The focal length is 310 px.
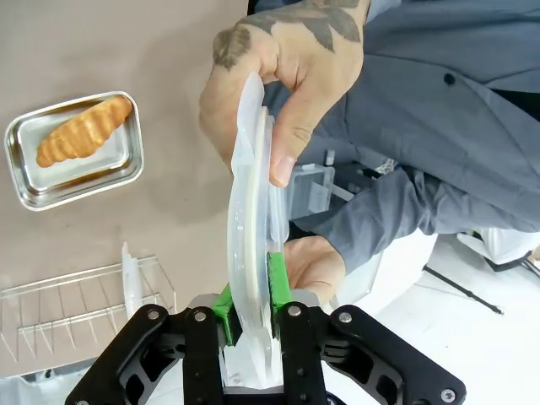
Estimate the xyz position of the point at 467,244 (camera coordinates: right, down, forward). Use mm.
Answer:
(1588, 296, 2162)

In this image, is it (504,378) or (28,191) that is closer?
(28,191)

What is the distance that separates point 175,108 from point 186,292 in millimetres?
349

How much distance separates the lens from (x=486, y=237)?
1.969 meters

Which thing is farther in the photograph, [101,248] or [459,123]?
[101,248]

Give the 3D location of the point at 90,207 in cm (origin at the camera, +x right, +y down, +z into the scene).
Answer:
(-27.7, 0.0, 40.9)

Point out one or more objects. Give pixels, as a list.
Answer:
- lid (249, 194)

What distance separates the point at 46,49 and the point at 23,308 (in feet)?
1.342

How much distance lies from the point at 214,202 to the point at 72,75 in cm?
32.4

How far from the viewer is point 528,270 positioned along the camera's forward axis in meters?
1.990

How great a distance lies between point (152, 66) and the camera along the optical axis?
1.288ft

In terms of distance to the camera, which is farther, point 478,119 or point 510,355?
point 510,355

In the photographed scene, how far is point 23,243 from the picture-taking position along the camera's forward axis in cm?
35.1

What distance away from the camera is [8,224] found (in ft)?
1.081

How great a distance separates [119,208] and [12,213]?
0.582ft

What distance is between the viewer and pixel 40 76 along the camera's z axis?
0.300 m

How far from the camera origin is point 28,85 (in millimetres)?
294

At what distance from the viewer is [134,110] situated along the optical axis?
0.368 metres
